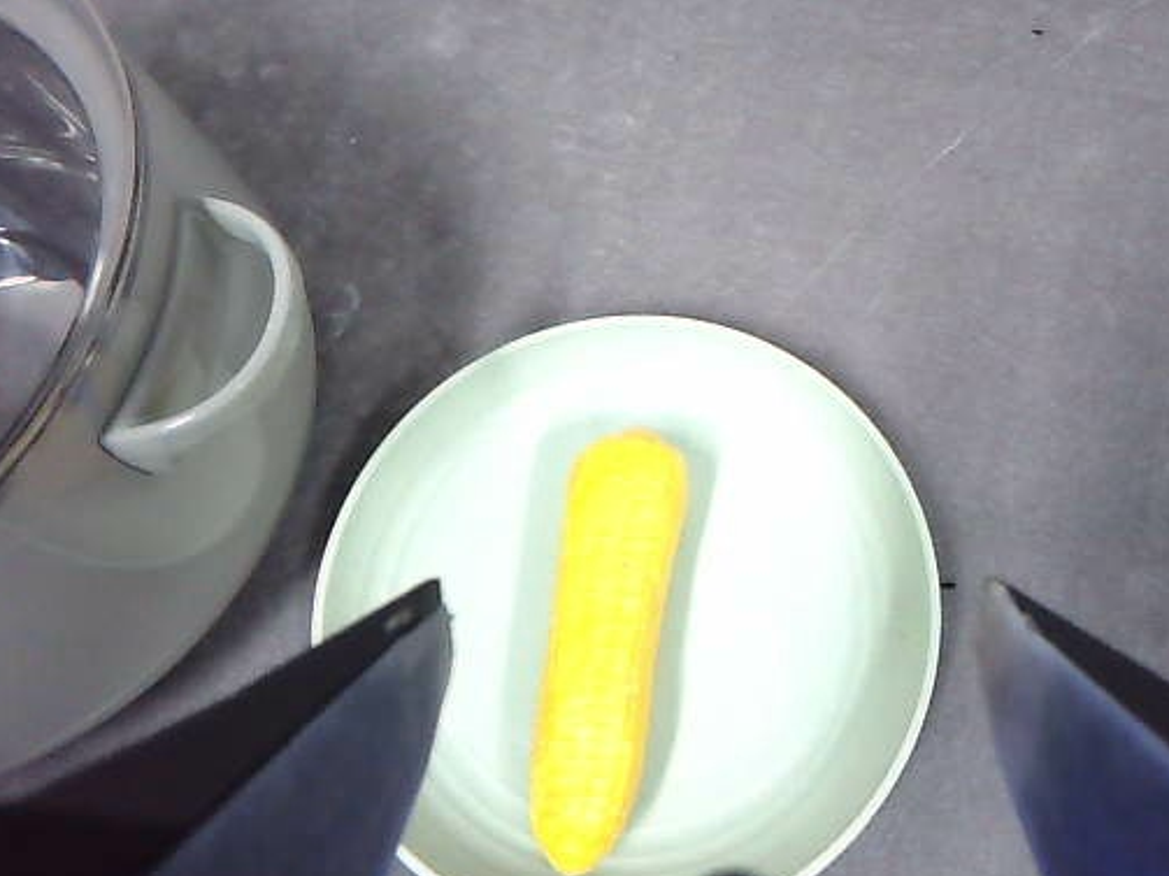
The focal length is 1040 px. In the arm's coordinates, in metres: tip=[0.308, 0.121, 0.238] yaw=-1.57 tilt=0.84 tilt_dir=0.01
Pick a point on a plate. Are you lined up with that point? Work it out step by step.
Plate: at (816, 549)
Going straight down, the gripper lands at: (711, 802)
Error right in the image ≈ 0.035 m
Error up in the image ≈ 0.081 m
Image right, in the arm's axes = (cos(yaw), sin(yaw)) = (cos(-1.57), sin(-1.57)) = (0.001, -1.000)
Image up, in the arm's axes = (-sin(yaw), cos(yaw)) = (1.000, 0.001)
Move = error right × image right + error up × image up = 0.035 × (0.001, -1.000) + 0.081 × (1.000, 0.001) = (0.081, -0.035) m
Goal = tip + move = (0.308, 0.121) + (0.081, -0.035) = (0.389, 0.086) m
Distance to move = √(0.081² + (-0.035)²) = 0.088 m
Lined up (within 0.02 m)? 0.088 ≥ 0.02, so no
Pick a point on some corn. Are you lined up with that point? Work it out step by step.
Corn: at (603, 642)
Going straight down, the gripper lands at: (711, 802)
Error right in the image ≈ -0.034 m
Error up in the image ≈ 0.041 m
Image right, in the arm's axes = (cos(yaw), sin(yaw)) = (cos(-1.57), sin(-1.57)) = (0.001, -1.000)
Image up, in the arm's axes = (-sin(yaw), cos(yaw)) = (1.000, 0.001)
Move = error right × image right + error up × image up = -0.034 × (0.001, -1.000) + 0.041 × (1.000, 0.001) = (0.041, 0.034) m
Goal = tip + move = (0.308, 0.121) + (0.041, 0.034) = (0.349, 0.155) m
Distance to move = √(0.041² + 0.034²) = 0.053 m
Lined up (within 0.02 m)? 0.053 ≥ 0.02, so no
